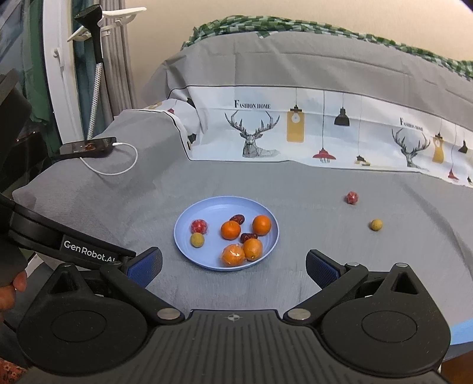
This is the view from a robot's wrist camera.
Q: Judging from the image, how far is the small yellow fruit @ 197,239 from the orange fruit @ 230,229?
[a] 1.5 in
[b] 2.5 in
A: [b]
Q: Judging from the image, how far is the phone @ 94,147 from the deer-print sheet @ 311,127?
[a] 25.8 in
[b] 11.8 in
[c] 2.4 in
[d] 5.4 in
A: [a]
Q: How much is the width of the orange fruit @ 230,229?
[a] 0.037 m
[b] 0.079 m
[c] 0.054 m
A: [a]
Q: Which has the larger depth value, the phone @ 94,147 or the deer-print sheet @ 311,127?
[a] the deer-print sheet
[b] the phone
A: [a]
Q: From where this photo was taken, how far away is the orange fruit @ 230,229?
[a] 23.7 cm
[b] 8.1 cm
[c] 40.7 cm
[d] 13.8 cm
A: [c]
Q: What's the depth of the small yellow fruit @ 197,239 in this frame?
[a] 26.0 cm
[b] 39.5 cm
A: [b]
